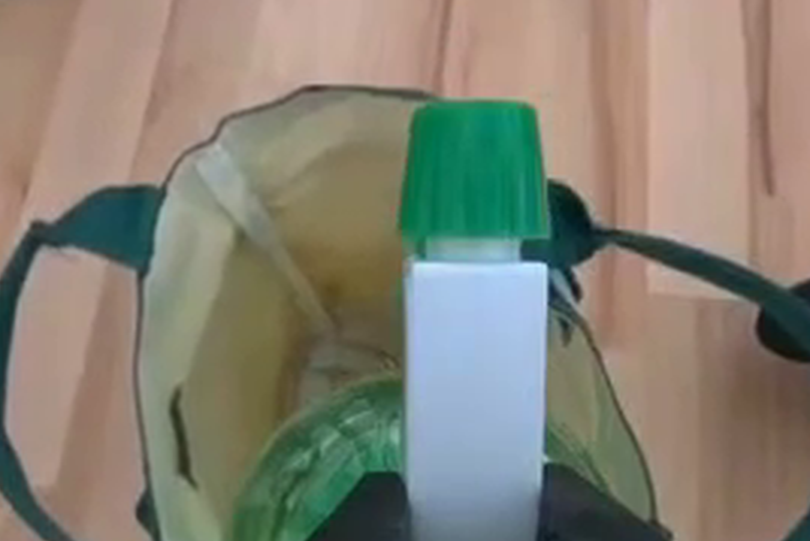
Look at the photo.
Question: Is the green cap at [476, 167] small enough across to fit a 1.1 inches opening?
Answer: yes

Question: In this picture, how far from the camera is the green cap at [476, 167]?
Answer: 9.6 centimetres

